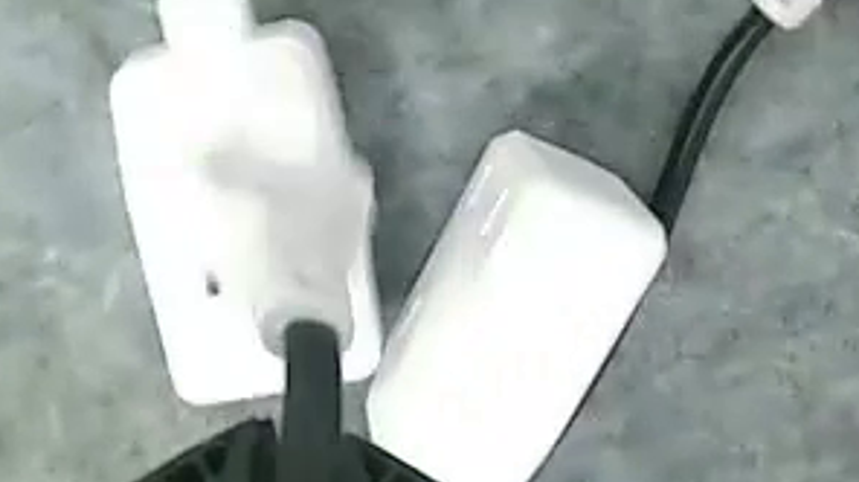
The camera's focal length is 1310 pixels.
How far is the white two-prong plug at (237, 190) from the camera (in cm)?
18.1
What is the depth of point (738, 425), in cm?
20.5
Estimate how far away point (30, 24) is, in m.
0.197
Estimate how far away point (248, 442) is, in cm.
12.6
